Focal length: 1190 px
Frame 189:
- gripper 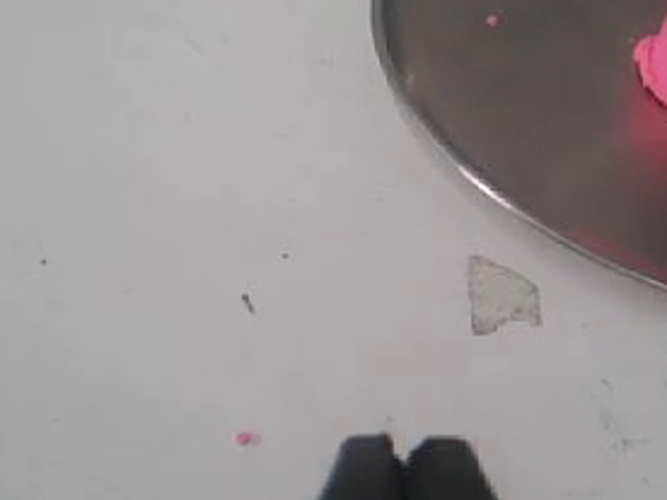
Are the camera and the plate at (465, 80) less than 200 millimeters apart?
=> nope
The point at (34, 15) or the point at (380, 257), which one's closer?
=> the point at (380, 257)
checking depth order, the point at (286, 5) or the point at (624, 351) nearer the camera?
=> the point at (624, 351)
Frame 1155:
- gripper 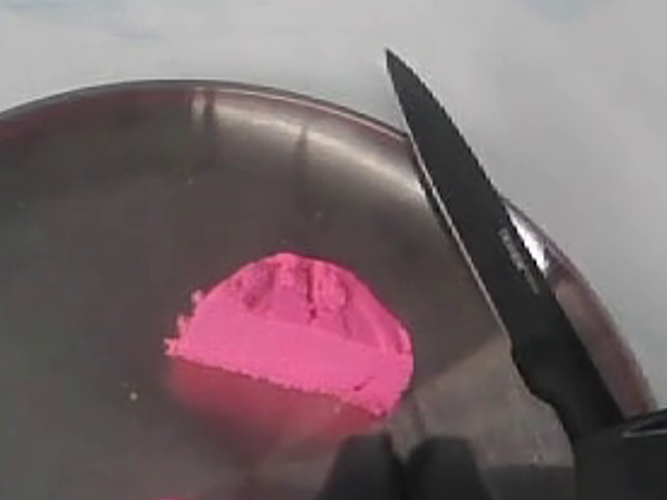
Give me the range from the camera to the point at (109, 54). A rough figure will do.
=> about 411 millimeters
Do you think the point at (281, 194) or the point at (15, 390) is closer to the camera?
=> the point at (15, 390)
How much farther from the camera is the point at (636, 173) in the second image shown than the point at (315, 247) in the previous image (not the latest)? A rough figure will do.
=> 104 millimeters
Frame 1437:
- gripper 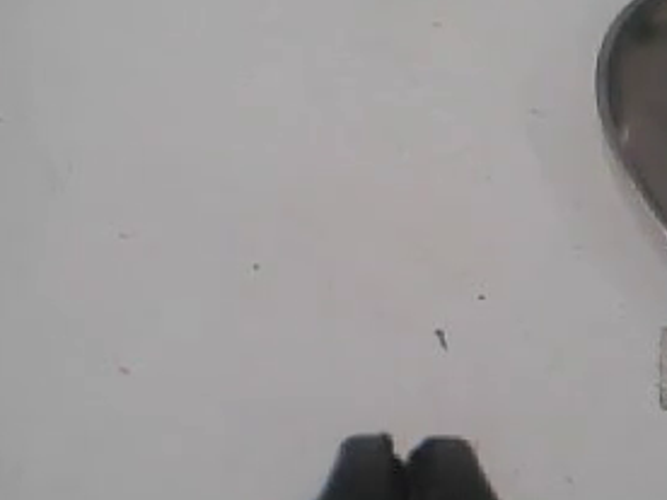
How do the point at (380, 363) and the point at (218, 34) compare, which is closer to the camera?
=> the point at (380, 363)
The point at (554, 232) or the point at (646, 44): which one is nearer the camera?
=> the point at (554, 232)
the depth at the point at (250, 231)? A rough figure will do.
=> about 349 millimeters
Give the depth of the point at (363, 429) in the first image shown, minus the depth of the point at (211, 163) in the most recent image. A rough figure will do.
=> -65 millimeters
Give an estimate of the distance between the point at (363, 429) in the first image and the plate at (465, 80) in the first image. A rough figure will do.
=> about 153 millimeters
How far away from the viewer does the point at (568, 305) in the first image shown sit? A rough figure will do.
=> about 344 millimeters
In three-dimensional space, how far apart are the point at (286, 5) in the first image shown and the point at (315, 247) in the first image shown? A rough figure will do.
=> about 126 millimeters
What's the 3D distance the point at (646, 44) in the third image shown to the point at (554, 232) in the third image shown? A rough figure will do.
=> about 118 millimeters
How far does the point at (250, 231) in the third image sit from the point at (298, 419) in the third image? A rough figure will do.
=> about 68 millimeters
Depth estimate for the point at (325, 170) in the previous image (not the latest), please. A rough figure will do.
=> about 402 millimeters
